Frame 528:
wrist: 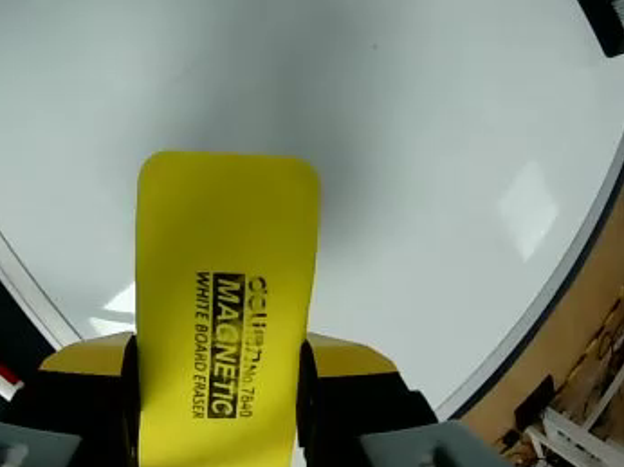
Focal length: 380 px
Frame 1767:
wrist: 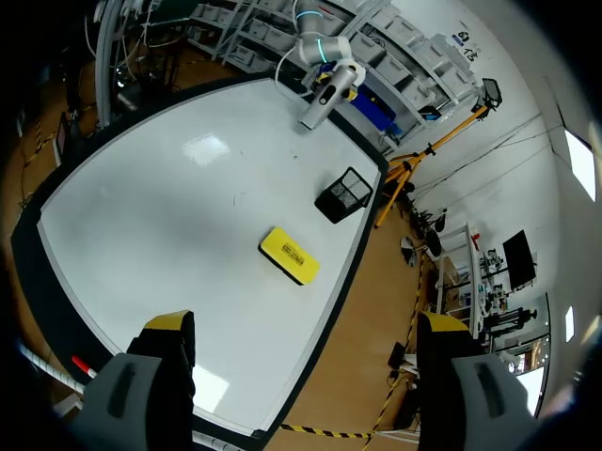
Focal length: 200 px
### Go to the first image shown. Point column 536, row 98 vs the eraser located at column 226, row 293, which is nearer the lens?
The eraser located at column 226, row 293, by the look of it.

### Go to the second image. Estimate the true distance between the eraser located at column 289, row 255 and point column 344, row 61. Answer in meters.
I'd say 0.500 m.

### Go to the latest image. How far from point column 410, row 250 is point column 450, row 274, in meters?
1.438 m

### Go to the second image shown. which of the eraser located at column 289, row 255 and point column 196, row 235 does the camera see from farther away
The farther one is the eraser located at column 289, row 255.

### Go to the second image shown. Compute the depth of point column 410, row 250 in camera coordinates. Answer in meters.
Approximately 2.032 m.

